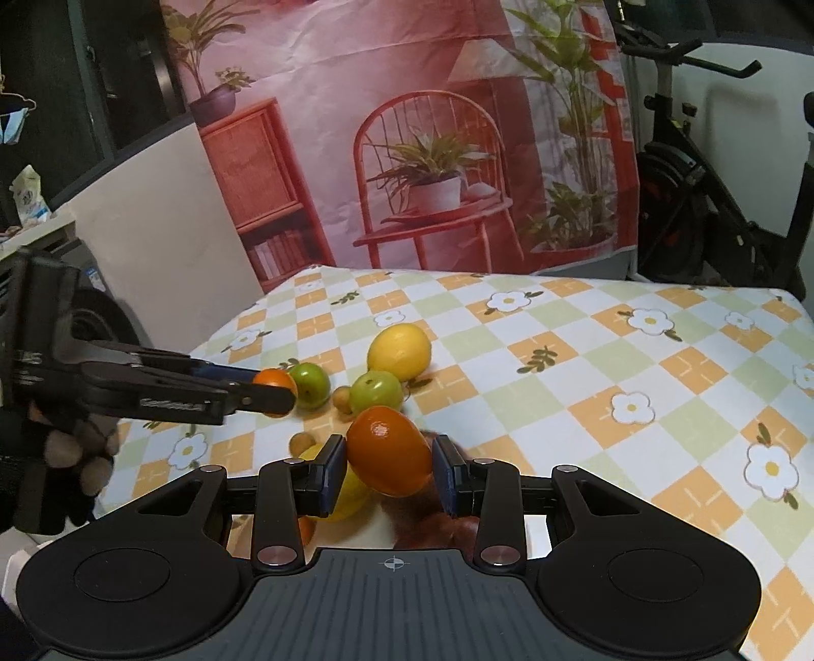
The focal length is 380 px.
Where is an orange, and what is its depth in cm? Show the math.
Pixel: (388, 453)
Endpoints: (351, 424), (426, 481)
Size in pixels = √((426 - 351)² + (481 - 424)²) = 94 px
Physical size ≈ 3.7 cm
Depth = focal length · physical size / size in pixels = 380 · 3.7 / 94 = 15.0 cm
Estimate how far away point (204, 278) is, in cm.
121.2
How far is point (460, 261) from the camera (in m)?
1.037
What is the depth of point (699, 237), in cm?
86.2
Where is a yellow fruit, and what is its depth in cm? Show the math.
Pixel: (400, 350)
Endpoints: (373, 341), (430, 360)
Size in pixels = √((430 - 373)² + (360 - 341)²) = 60 px
Physical size ≈ 5.7 cm
Depth = focal length · physical size / size in pixels = 380 · 5.7 / 60 = 36.1 cm
